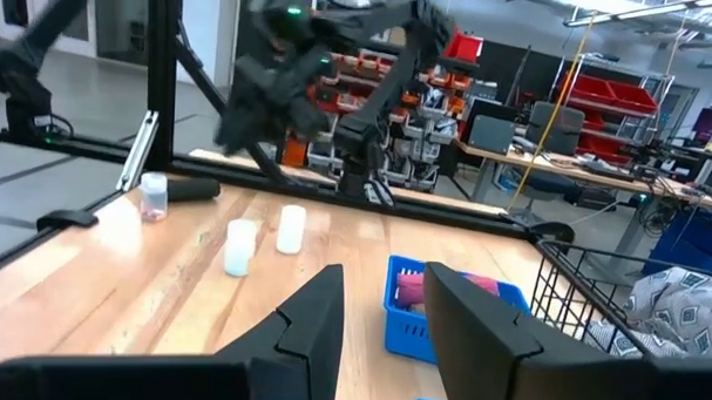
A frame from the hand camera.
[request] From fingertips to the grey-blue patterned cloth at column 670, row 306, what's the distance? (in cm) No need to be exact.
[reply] 41 centimeters
